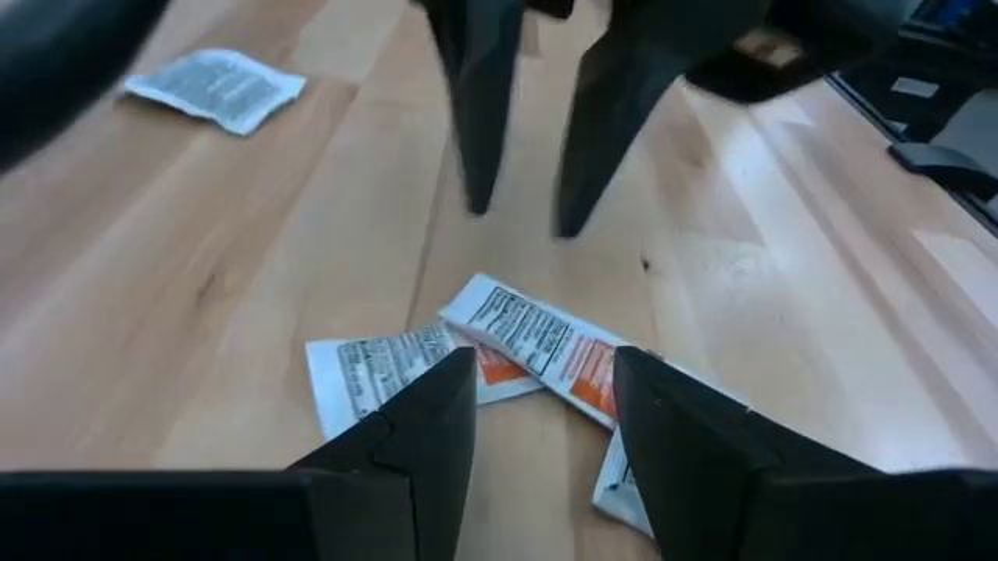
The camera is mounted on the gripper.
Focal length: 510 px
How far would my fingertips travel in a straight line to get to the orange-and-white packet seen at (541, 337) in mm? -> 32 mm
